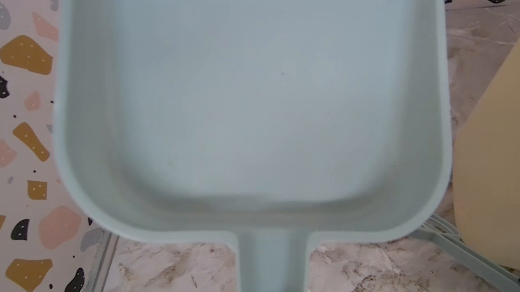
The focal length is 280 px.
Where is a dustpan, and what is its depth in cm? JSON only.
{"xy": [254, 108], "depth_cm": 10.8}
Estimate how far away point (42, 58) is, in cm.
36.1
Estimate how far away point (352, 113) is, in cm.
11.3
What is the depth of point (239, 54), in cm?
10.8
